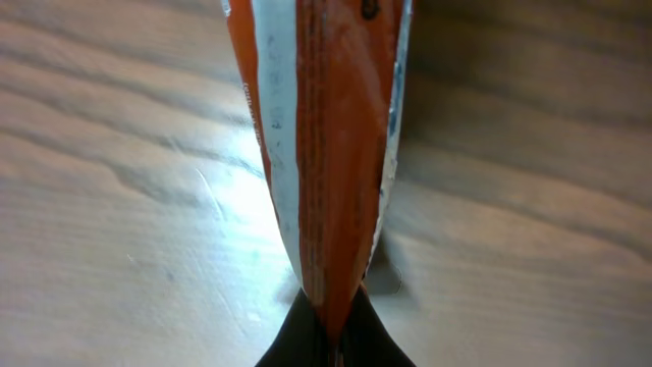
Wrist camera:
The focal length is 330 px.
in-plane offset from the gripper's centerline to the packet near (320,49) = 0.000 m to the left; 0.068 m up
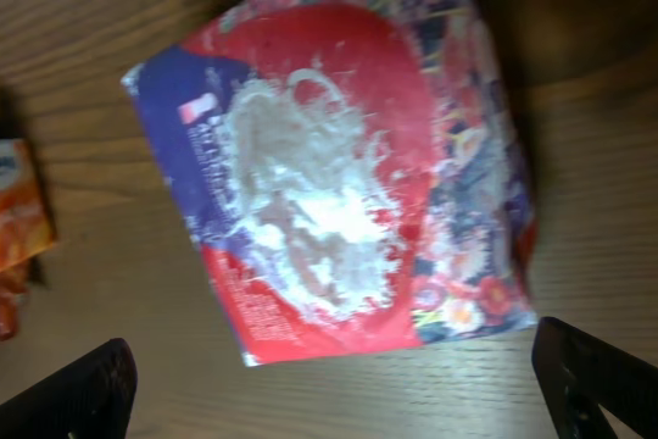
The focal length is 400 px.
in-plane offset from the gripper's centerline to the packet near (323,114) = 0.000 m to the right; 0.050 m up
